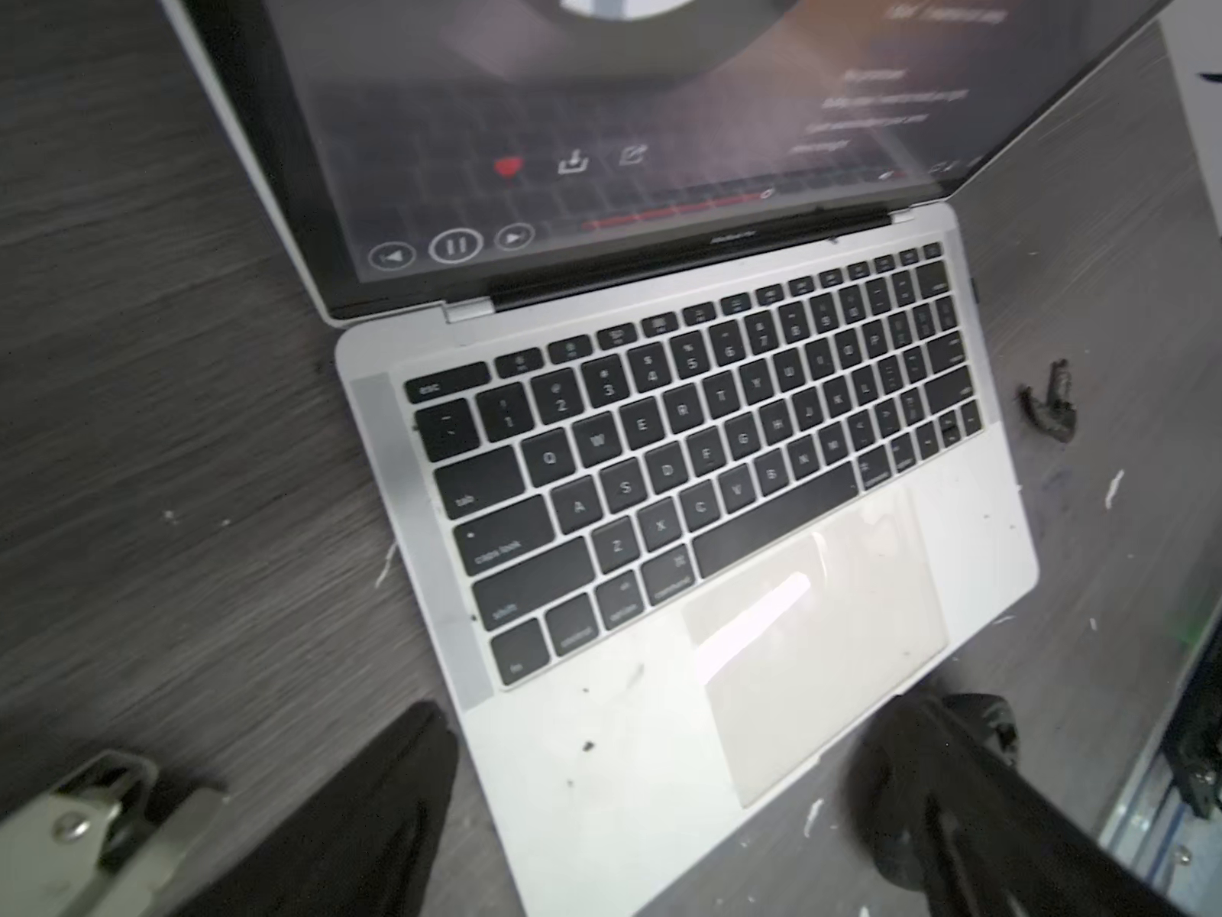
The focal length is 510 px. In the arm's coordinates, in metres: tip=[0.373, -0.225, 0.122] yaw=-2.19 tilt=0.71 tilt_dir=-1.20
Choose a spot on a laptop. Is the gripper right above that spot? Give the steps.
Laptop: pixel (612, 215)
Where the gripper would land: (549, 623)
Offset right in the image ≈ 0.008 m
Offset up in the image ≈ 0.125 m
Image right, in the arm's axes = (cos(yaw), sin(yaw)) = (cos(-2.19), sin(-2.19)) = (-0.580, -0.814)
Image up, in the arm's axes = (-sin(yaw), cos(yaw)) = (0.814, -0.580)
Move = offset right × image right + offset up × image up = 0.008 × (-0.580, -0.814) + 0.125 × (0.814, -0.580) = (0.097, -0.079) m
Target = tip + move = (0.373, -0.225) + (0.097, -0.079) = (0.470, -0.304) m
Distance to move = √(0.097² + (-0.079)²) = 0.125 m
Lined up (within 0.02 m)? 0.125 ≥ 0.02, so no
